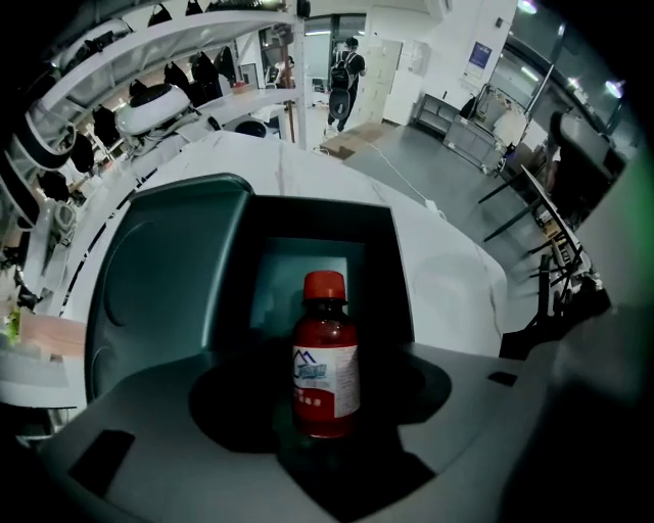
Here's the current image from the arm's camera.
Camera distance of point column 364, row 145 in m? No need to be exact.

approx. 1.9 meters

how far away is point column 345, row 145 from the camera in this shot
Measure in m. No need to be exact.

approx. 1.9 meters

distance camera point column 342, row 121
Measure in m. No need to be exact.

approx. 2.0 meters

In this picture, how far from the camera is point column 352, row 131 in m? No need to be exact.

approx. 2.1 meters

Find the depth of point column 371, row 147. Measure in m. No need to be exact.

approx. 1.6 meters

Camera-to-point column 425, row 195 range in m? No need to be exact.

approx. 1.3 meters

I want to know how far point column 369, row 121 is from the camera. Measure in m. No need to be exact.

approx. 2.4 meters

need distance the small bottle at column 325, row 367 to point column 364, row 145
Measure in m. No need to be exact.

approx. 2.6 meters

